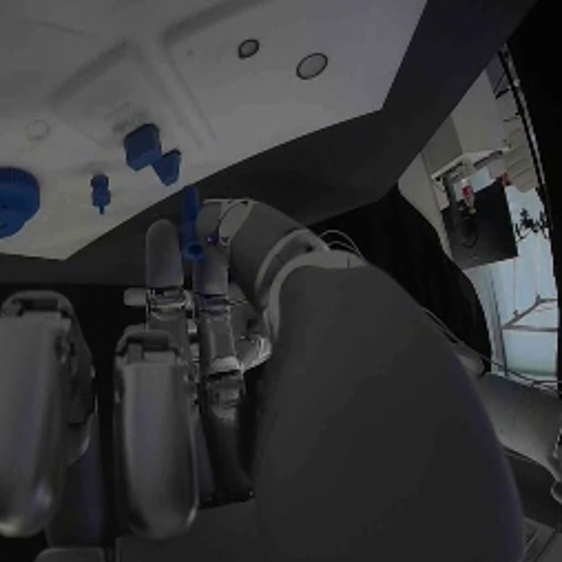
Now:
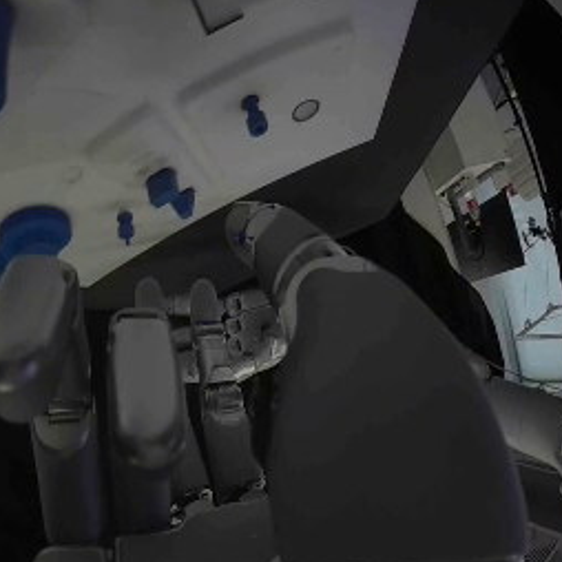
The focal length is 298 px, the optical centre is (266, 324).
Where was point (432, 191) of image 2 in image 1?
[428, 175]
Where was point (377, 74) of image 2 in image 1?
[393, 34]
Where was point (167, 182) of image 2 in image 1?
[148, 141]
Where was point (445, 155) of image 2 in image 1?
[444, 140]
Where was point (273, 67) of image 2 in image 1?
[278, 7]
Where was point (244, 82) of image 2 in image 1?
[243, 24]
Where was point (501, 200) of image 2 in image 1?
[496, 189]
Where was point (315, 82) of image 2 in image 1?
[325, 33]
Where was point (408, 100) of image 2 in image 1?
[422, 70]
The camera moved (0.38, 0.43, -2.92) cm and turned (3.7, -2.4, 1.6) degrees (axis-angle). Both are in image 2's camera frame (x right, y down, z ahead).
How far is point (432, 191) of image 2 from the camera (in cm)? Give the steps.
Match in image 1: (428, 175)
Lens distortion: too large to triangulate
Depth by eye ~ 146.4 cm
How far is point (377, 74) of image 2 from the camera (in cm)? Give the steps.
Match in image 1: (393, 34)
Lens distortion: too large to triangulate
Depth by eye ~ 19.6 cm
